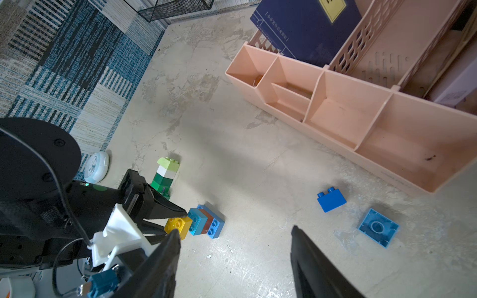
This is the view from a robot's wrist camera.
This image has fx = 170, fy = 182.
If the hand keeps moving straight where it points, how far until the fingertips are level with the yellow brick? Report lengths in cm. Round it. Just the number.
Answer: 12
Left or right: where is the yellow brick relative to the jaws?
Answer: left
